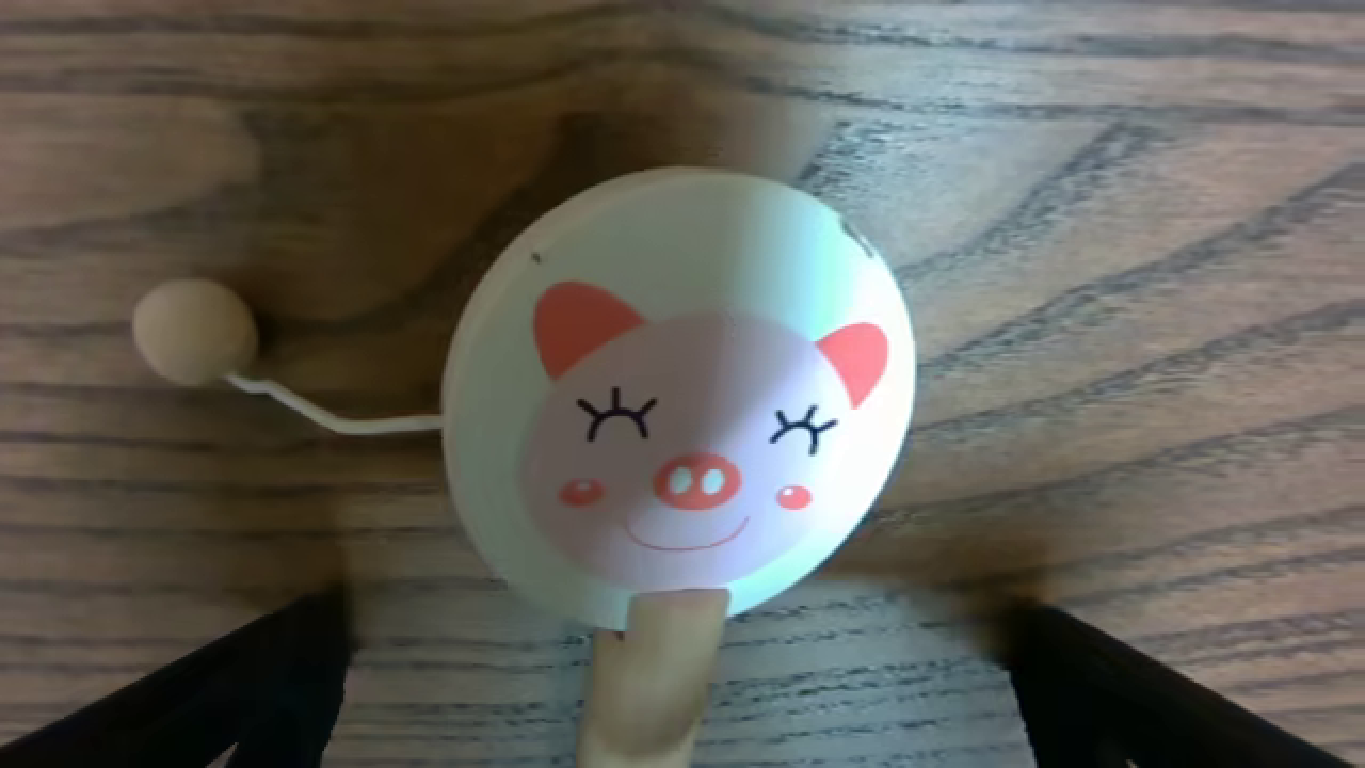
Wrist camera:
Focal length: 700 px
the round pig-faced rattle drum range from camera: 3 in
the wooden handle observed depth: 3 in
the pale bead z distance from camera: 3 in
